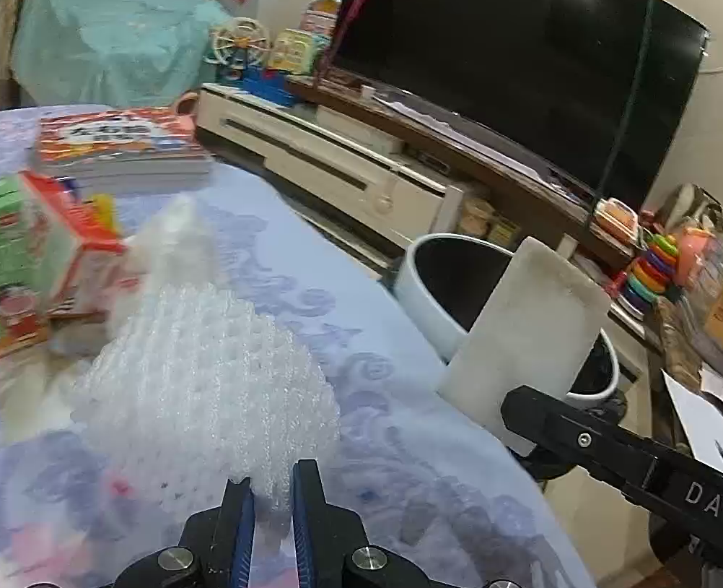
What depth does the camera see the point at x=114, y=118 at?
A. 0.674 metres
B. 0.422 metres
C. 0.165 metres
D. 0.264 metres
B
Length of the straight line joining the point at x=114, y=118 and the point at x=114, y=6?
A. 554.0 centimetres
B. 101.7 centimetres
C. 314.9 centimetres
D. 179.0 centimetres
D
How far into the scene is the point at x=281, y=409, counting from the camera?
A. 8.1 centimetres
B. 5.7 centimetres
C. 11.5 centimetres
C
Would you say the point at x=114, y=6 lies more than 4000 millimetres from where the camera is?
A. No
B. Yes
A
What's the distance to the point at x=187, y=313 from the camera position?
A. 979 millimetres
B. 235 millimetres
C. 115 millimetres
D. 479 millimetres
C
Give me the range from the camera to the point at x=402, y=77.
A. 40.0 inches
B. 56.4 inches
B
